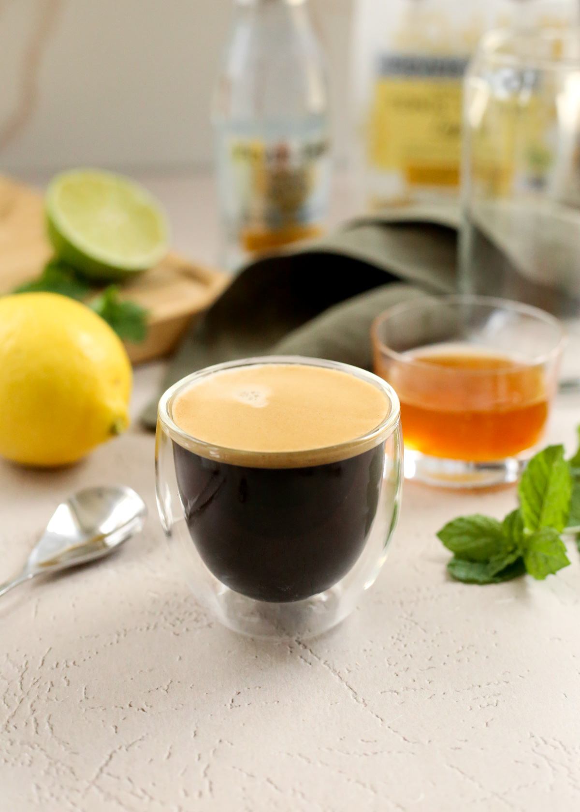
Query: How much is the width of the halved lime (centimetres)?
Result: approximately 5.0 centimetres
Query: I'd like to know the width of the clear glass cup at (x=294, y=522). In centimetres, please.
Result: approximately 8.4 centimetres
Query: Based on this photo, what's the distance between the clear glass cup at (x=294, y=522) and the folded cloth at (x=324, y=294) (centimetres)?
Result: approximately 23.1 centimetres
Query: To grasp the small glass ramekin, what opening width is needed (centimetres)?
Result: approximately 7.1 centimetres
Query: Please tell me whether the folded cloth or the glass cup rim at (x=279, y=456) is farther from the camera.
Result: the folded cloth
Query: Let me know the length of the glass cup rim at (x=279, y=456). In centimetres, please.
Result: approximately 7.0 centimetres
